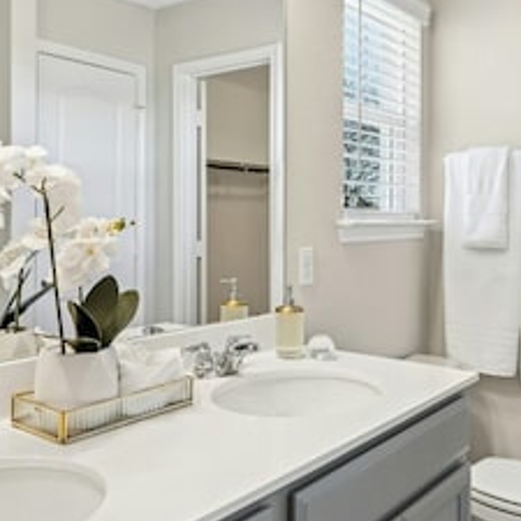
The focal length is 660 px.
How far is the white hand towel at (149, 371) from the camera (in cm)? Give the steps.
Edges: (118, 371), (190, 371)
True size ≈ 14.0 cm
Size in the image = 190 - 118 = 72 px
Depth = focal length * true size / size in the image = 660 * 14.0 / 72 = 128.3 cm
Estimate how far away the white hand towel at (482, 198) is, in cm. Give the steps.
Edges: (486, 147), (485, 251)
True size ≈ 38.1 cm
Size in the image = sqrt((486 - 485)^2 + (251 - 147)^2) = 104 px
Depth = focal length * true size / size in the image = 660 * 38.1 / 104 = 241.8 cm
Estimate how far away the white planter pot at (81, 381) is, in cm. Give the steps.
Edges: (33, 378), (119, 378)
True size ≈ 14.8 cm
Size in the image = 119 - 33 = 86 px
Depth = focal length * true size / size in the image = 660 * 14.8 / 86 = 113.6 cm
